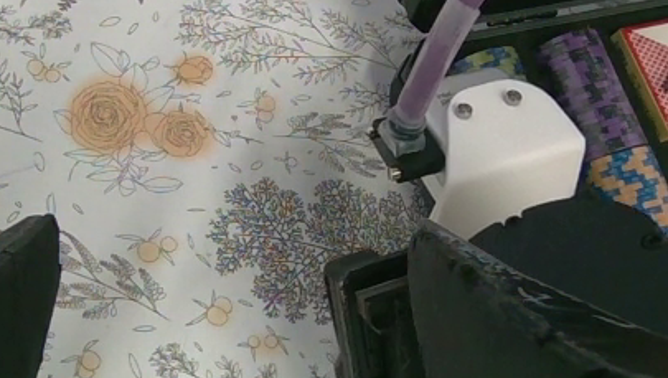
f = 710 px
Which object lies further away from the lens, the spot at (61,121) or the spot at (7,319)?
In this photo, of the spot at (61,121) and the spot at (7,319), the more distant one is the spot at (61,121).

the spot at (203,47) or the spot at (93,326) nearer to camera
Looking at the spot at (203,47) and the spot at (93,326), what sits nearer the lens is the spot at (93,326).

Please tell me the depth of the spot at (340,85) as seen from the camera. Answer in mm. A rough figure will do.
The spot at (340,85) lies at roughly 415 millimeters from the camera.

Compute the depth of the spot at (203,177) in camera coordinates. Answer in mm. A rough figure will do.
The camera is separated from the spot at (203,177) by 378 millimeters.

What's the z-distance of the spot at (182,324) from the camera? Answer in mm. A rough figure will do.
Looking through the camera, the spot at (182,324) is about 355 millimeters away.

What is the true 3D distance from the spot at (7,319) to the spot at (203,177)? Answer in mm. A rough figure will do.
Measured in 3D, the distance from the spot at (7,319) to the spot at (203,177) is 269 millimeters.

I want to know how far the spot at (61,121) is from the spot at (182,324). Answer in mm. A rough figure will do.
The segment joining the spot at (61,121) and the spot at (182,324) has a length of 125 millimeters.

